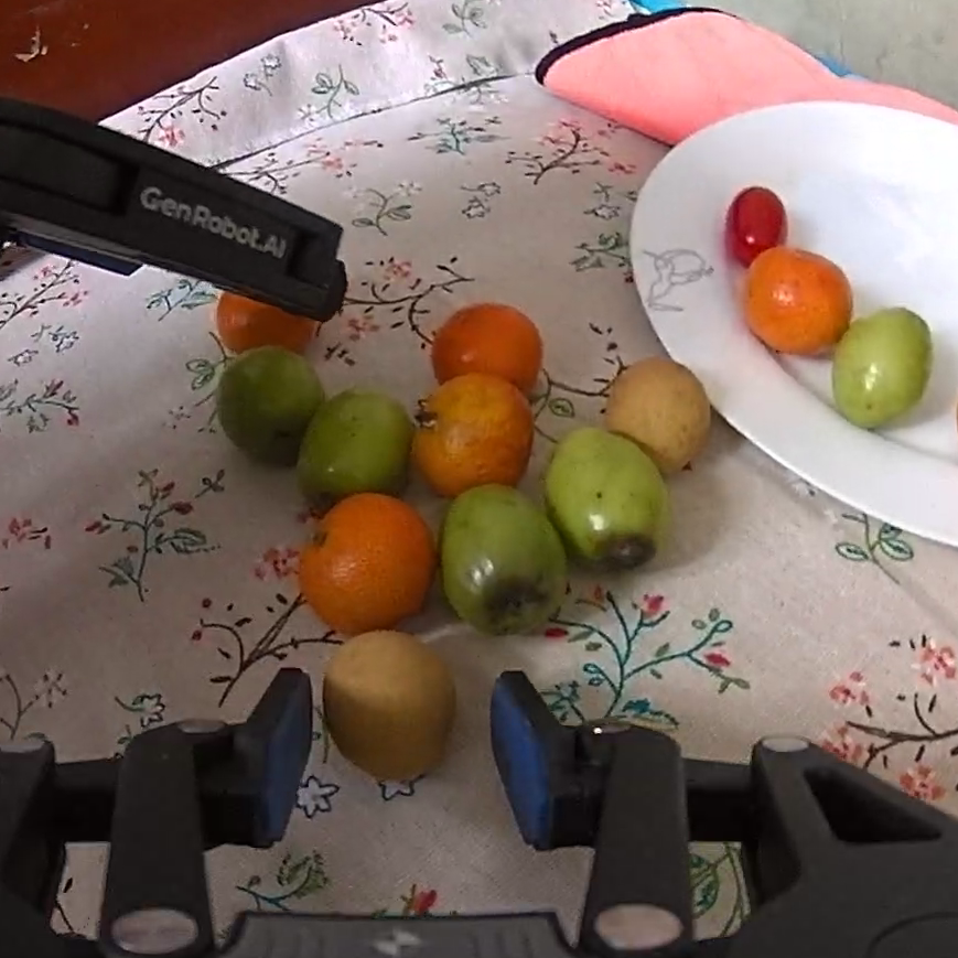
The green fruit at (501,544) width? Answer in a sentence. It measures about 26 mm.
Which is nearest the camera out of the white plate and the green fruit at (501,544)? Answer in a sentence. That would be the green fruit.
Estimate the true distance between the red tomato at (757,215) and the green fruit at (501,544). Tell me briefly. Around 143 mm, point to point.
